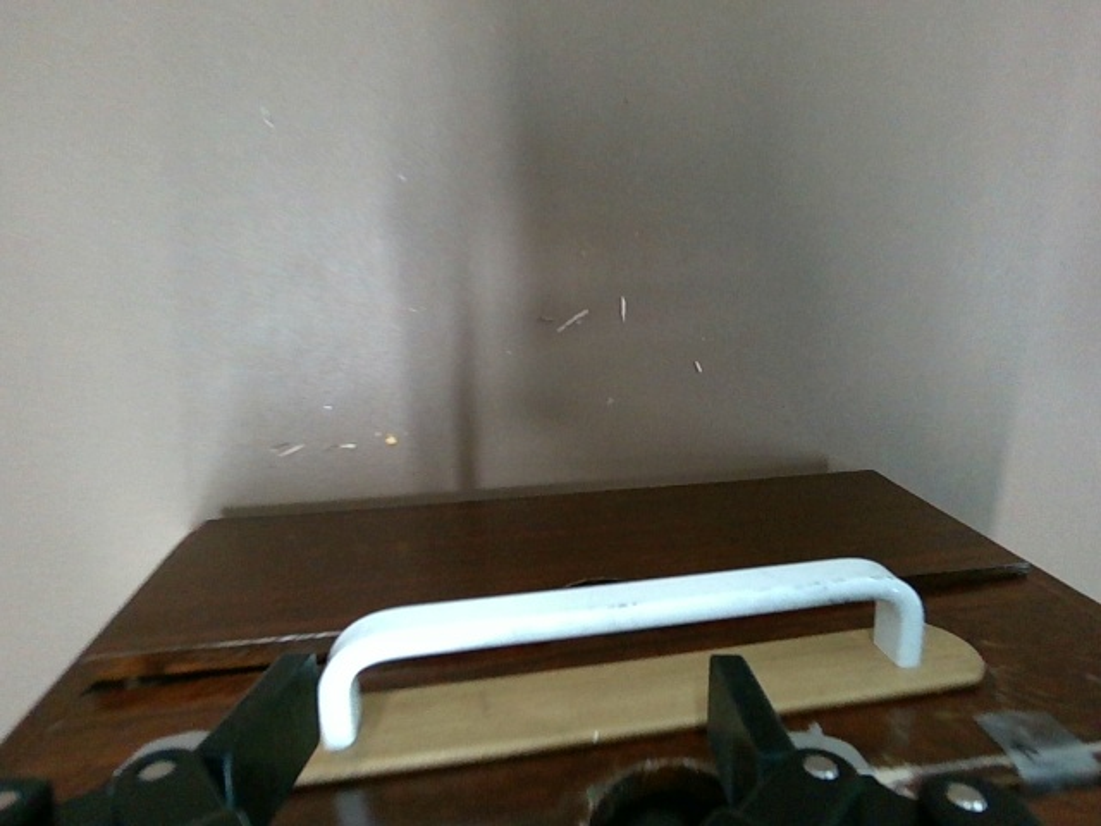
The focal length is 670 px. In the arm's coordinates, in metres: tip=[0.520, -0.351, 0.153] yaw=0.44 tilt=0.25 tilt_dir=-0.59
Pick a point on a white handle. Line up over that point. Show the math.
White handle: at (453, 627)
Spot straight below the gripper: (511, 649)
Error right in the image ≈ -0.014 m
Error up in the image ≈ 0.007 m
Image right, in the arm's axes = (cos(yaw), sin(yaw)) = (cos(0.44), sin(0.44)) = (0.905, 0.426)
Image up, in the arm's axes = (-sin(yaw), cos(yaw)) = (-0.426, 0.905)
Move = error right · image right + error up · image up = -0.014 · (0.905, 0.426) + 0.007 · (-0.426, 0.905) = (-0.016, 0.000) m
Target = tip + move = (0.520, -0.351) + (-0.016, 0.000) = (0.504, -0.351) m
Distance to move = √((-0.016)² + 0.000²) = 0.016 m
Lined up before moving (within 0.02 m)? 0.016 < 0.02, so yes
